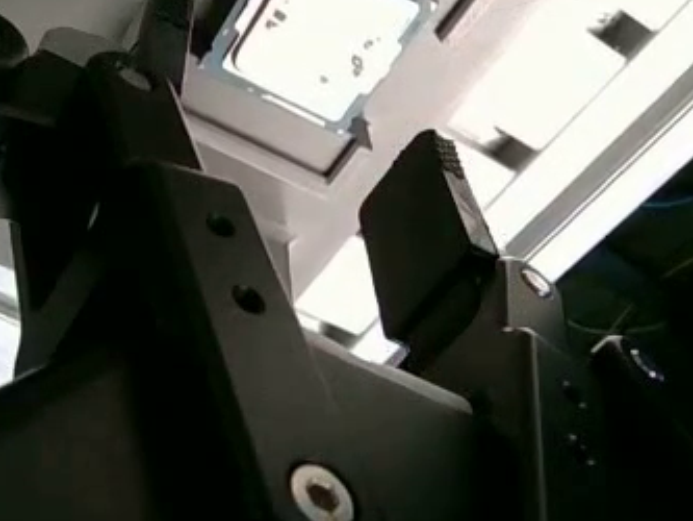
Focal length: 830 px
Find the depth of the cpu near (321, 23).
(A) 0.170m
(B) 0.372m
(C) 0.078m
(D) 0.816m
A
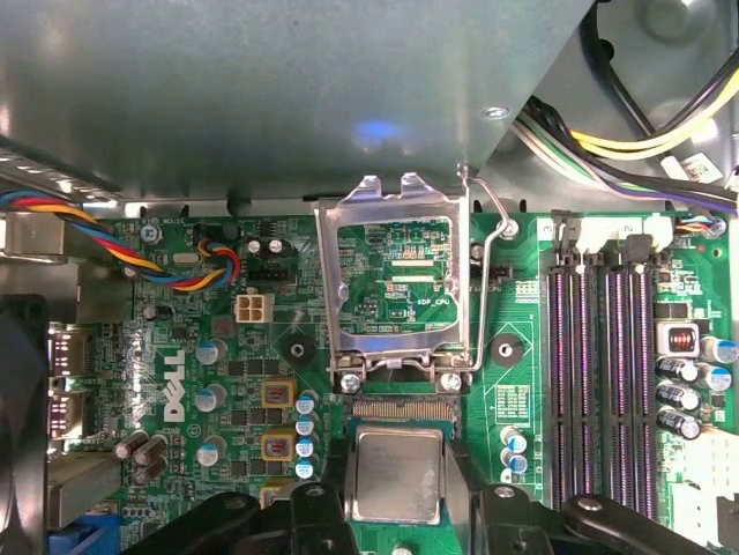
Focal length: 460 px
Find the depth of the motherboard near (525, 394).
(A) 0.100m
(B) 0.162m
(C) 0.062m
B
